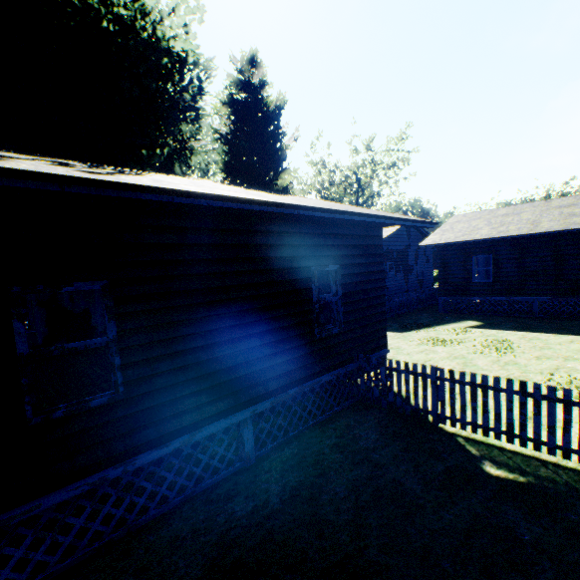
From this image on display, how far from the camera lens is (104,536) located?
415 centimetres

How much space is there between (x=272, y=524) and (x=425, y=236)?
26808 mm

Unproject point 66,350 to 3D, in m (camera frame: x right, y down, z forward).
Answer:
(-2.76, 0.74, 3.86)

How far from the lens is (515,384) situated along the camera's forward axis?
342 inches

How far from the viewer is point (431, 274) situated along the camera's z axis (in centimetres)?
2845

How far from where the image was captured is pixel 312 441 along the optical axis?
6427 mm

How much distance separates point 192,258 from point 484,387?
5788mm

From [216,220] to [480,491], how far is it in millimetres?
5872

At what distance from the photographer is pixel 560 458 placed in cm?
540

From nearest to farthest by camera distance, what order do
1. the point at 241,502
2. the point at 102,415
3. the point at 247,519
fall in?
the point at 102,415 → the point at 247,519 → the point at 241,502

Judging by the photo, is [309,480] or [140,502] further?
[309,480]

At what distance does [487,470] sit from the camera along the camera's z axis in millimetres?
5213

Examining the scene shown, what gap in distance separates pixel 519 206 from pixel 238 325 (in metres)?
23.3

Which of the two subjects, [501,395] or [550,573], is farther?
[501,395]

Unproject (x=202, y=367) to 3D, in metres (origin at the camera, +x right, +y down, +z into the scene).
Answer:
(-1.42, 1.25, 5.11)

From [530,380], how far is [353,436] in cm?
588

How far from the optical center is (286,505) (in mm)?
4699

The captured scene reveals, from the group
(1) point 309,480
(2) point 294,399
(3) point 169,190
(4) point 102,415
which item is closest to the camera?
(3) point 169,190

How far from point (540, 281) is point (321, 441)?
1711cm

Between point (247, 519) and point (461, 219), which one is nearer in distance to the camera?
point (247, 519)

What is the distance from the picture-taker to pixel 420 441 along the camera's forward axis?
6.18 m

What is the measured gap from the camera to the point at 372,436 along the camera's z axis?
6.47 m

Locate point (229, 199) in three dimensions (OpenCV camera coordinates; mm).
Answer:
(-759, -1126, 4005)
